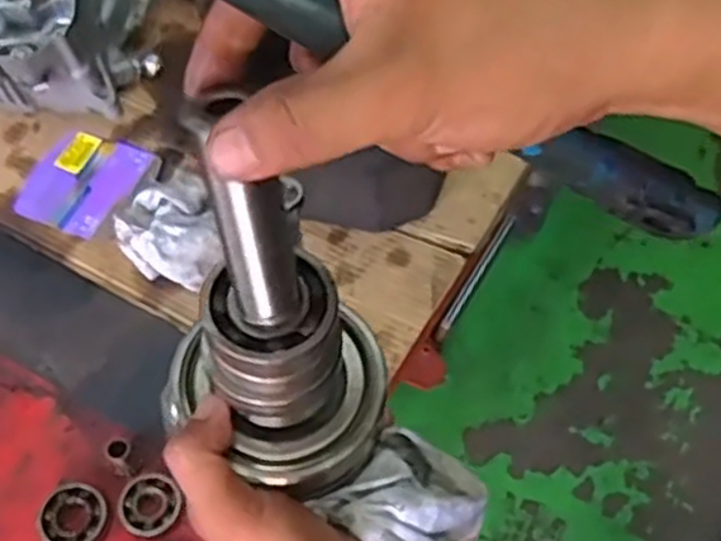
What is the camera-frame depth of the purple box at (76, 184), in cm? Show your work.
Edges: (14, 211), (155, 156)
Real span across the line of sight ≈ 15.7 cm
Span in pixels = √((155 − 14)² + (211 − 156)²) = 151 px
Focal length ≈ 870 px
Distance from the camera = focal length × real span ÷ span in pixels = 870 × 15.7 ÷ 151 = 90.5 cm
